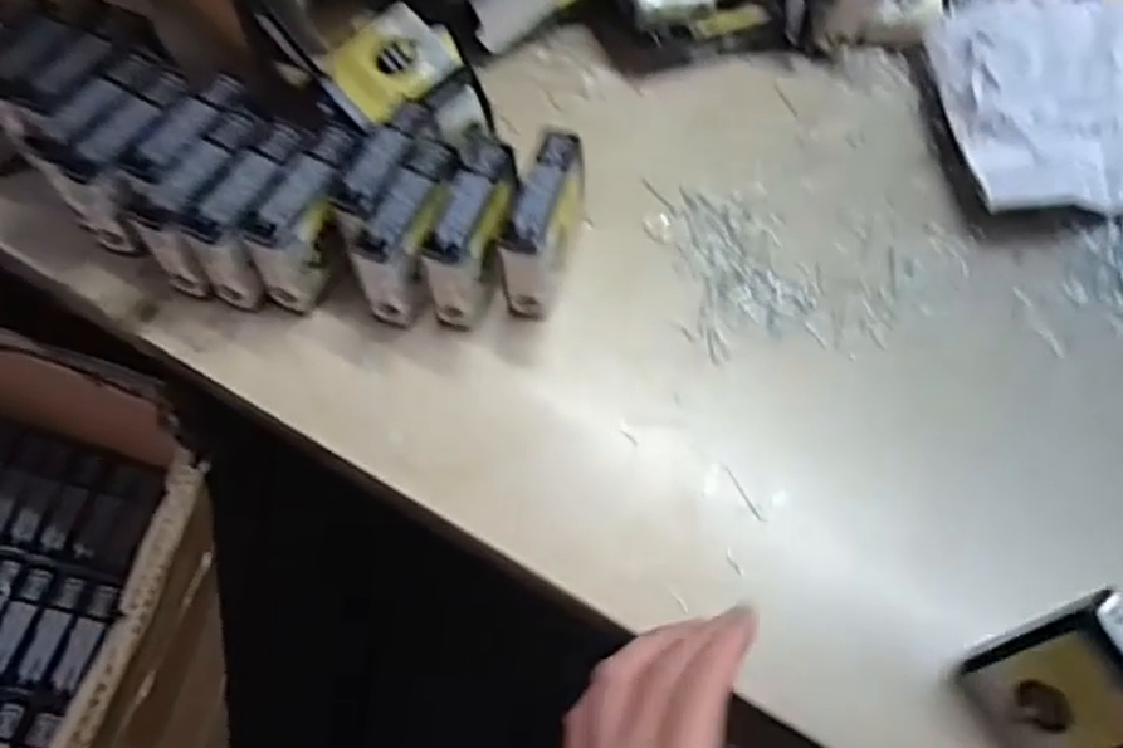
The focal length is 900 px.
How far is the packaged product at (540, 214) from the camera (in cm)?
43.8
